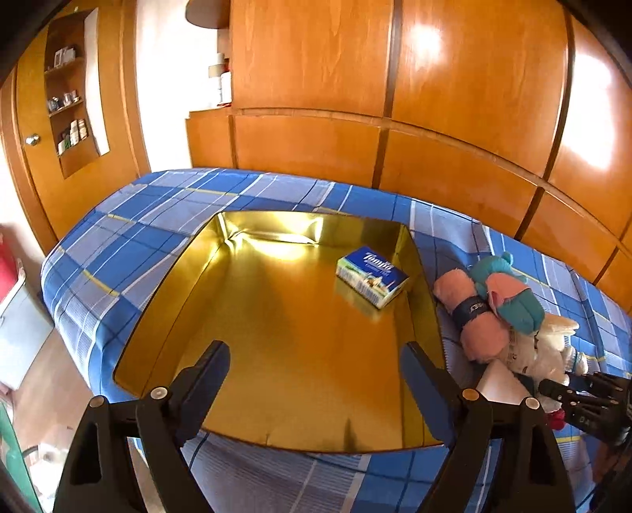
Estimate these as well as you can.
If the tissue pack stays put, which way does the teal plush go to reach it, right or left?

left

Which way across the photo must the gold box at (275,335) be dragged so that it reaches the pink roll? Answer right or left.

right

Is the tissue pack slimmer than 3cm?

no

